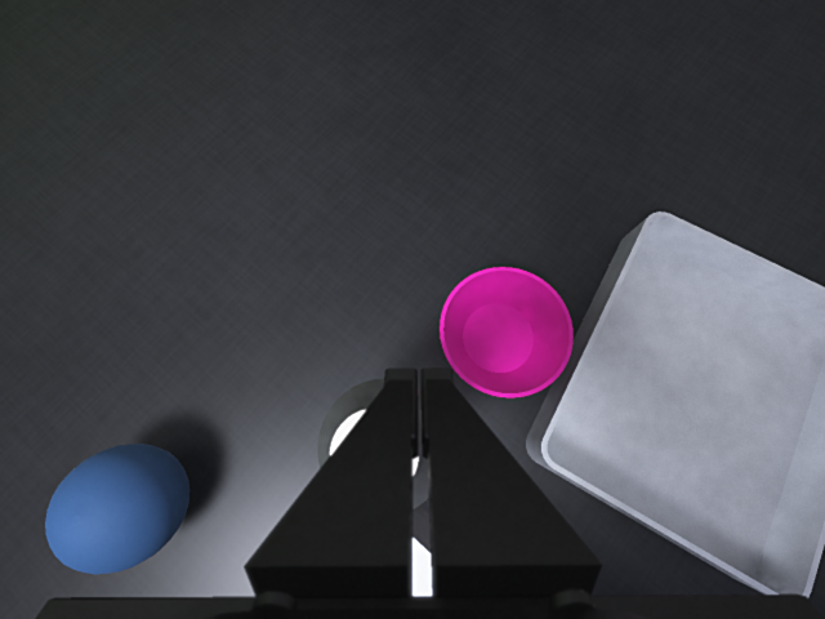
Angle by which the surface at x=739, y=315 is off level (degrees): 0°
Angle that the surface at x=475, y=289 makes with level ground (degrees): 60°
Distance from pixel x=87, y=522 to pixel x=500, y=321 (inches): 10.2 in
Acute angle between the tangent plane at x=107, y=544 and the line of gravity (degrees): 55°
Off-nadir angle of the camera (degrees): 15°
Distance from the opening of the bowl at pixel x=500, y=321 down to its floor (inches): 1.0 in
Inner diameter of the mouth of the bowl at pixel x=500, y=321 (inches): 3.2 in
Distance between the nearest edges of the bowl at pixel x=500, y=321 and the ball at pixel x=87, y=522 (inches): 6.8 in
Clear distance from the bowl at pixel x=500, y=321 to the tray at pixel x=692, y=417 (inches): 0.2 in
